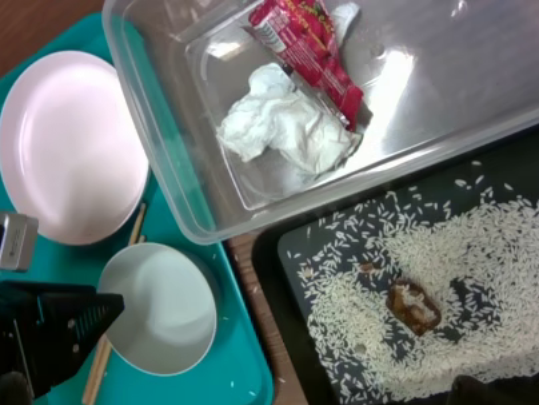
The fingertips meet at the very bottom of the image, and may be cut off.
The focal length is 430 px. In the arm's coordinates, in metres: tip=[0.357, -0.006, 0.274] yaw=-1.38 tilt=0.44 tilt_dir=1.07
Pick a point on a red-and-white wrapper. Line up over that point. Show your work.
Red-and-white wrapper: pixel (291, 22)
Going straight down, the gripper lands at: (353, 232)
Offset right in the picture ~ -0.050 m
Offset up in the picture ~ 0.160 m
Picture right, in the arm's axes = (cos(yaw), sin(yaw)) = (cos(-1.38), sin(-1.38)) = (0.190, -0.982)
Picture up, in the arm's axes = (-sin(yaw), cos(yaw)) = (0.982, 0.190)
Move = offset right * picture right + offset up * picture up = -0.050 * (0.190, -0.982) + 0.160 * (0.982, 0.190) = (0.148, 0.080) m
Goal = tip + move = (0.357, -0.006) + (0.148, 0.080) = (0.505, 0.074) m
Distance to move = sqrt(0.148**2 + 0.080**2) = 0.168 m
Already lined up (within 0.02 m)? 0.168 >= 0.02, so no
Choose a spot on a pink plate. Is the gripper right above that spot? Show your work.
Pink plate: pixel (72, 161)
Going straight down, the gripper lands at: (353, 232)
Offset right in the picture ~ -0.283 m
Offset up in the picture ~ 0.058 m
Picture right, in the arm's axes = (cos(yaw), sin(yaw)) = (cos(-1.38), sin(-1.38)) = (0.190, -0.982)
Picture up, in the arm's axes = (-sin(yaw), cos(yaw)) = (0.982, 0.190)
Move = offset right * picture right + offset up * picture up = -0.283 * (0.190, -0.982) + 0.058 * (0.982, 0.190) = (0.003, 0.289) m
Goal = tip + move = (0.357, -0.006) + (0.003, 0.289) = (0.360, 0.283) m
Distance to move = sqrt(0.003**2 + 0.289**2) = 0.289 m
Lined up (within 0.02 m)? 0.289 >= 0.02, so no
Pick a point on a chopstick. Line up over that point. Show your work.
Chopstick: pixel (99, 374)
Going straight down, the gripper lands at: (353, 232)
Offset right in the picture ~ -0.259 m
Offset up in the picture ~ -0.171 m
Picture right, in the arm's axes = (cos(yaw), sin(yaw)) = (cos(-1.38), sin(-1.38)) = (0.190, -0.982)
Picture up, in the arm's axes = (-sin(yaw), cos(yaw)) = (0.982, 0.190)
Move = offset right * picture right + offset up * picture up = -0.259 * (0.190, -0.982) + (-0.171) * (0.982, 0.190) = (-0.217, 0.222) m
Goal = tip + move = (0.357, -0.006) + (-0.217, 0.222) = (0.140, 0.216) m
Distance to move = sqrt((-0.217)**2 + 0.222**2) = 0.310 m
Already lined up (within 0.02 m)? 0.310 >= 0.02, so no
